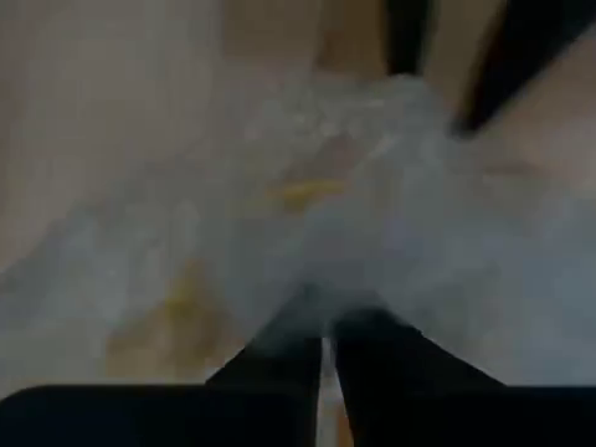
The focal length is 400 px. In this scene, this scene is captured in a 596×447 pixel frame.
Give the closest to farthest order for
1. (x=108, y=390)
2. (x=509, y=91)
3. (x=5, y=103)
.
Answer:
(x=108, y=390) < (x=509, y=91) < (x=5, y=103)

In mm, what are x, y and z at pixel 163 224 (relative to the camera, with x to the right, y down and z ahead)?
(-59, 0, 174)

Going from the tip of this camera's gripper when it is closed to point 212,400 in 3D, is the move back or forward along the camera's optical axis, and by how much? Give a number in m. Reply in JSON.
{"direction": "back", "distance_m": 0.075}

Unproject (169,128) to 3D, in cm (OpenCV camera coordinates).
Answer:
(-5.5, -4.1, 17.0)

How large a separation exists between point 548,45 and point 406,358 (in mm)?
91

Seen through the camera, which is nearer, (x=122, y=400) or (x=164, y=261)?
(x=122, y=400)

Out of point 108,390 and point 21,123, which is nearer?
point 108,390

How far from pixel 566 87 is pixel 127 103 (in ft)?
0.595

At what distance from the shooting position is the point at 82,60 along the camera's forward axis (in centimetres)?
16.3

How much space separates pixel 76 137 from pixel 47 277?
6.3 cm

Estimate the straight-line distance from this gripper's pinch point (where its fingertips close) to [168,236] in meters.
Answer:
0.092

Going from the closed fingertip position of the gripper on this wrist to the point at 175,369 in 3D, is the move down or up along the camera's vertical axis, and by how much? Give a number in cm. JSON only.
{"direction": "down", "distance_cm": 4.4}

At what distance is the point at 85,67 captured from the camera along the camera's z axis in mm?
164

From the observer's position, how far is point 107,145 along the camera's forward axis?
168 mm

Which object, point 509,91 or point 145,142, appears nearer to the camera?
point 509,91

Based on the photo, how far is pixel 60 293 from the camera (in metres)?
0.173

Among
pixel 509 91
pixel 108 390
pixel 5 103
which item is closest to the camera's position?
pixel 108 390

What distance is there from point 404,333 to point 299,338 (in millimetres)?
19

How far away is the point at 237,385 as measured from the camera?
3.4cm

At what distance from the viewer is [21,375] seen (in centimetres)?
17.5

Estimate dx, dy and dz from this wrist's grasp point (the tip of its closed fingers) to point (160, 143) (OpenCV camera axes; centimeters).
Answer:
(-6.6, -5.3, 6.1)

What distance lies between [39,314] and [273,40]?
0.514 ft

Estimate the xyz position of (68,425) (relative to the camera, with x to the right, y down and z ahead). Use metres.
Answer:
(-0.020, 0.018, 0.035)

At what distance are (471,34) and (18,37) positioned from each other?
186mm

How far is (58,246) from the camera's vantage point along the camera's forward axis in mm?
171

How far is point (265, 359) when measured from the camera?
0.062m

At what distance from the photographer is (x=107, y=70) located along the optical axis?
0.165m
